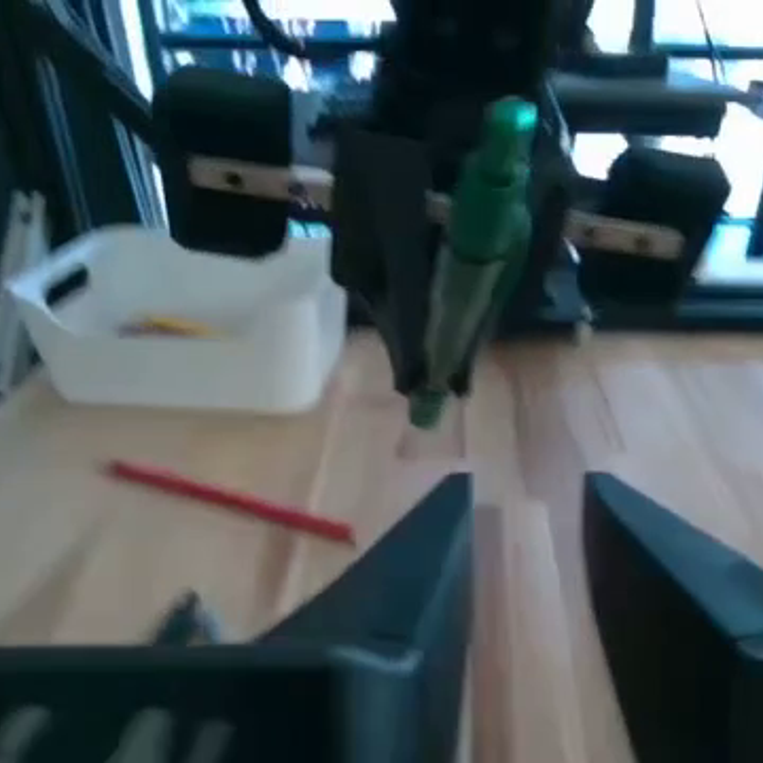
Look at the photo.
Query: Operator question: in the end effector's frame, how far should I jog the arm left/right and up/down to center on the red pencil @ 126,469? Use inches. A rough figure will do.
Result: left: 8 in, down: 5 in
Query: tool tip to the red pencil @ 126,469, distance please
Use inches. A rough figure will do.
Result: 14 in
